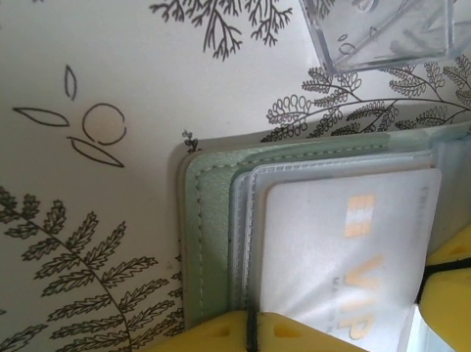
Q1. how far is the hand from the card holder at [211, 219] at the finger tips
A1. approx. 3.2cm

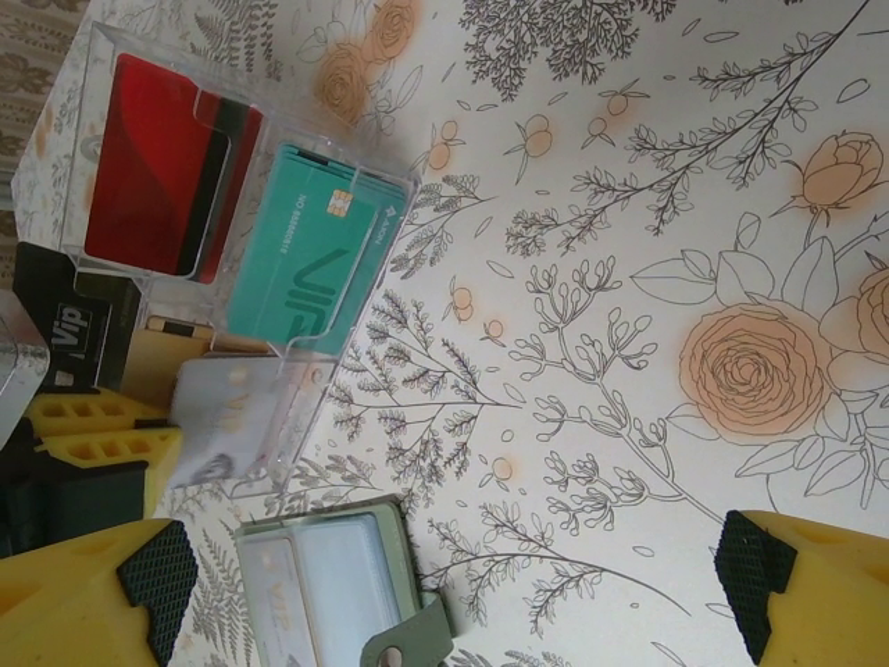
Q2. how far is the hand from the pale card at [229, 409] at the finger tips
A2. approx. 20.8cm

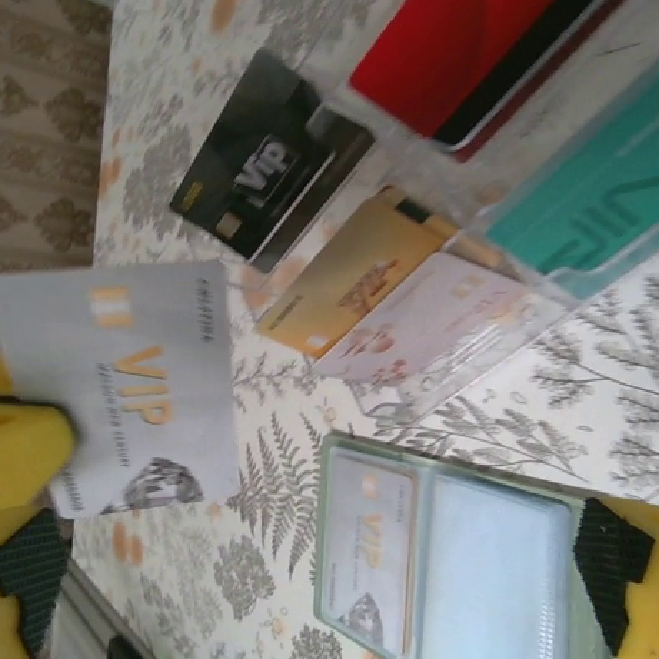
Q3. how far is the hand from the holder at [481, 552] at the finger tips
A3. approx. 16.7cm

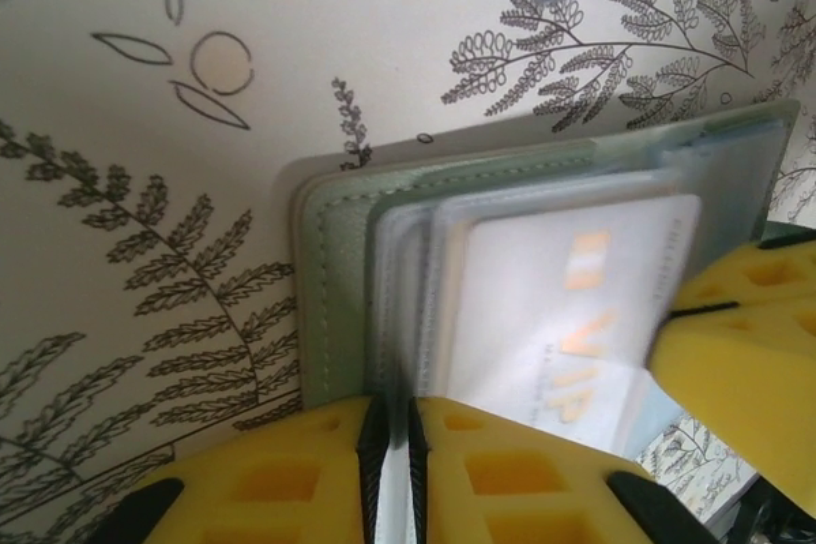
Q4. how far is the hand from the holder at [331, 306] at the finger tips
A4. approx. 2.7cm

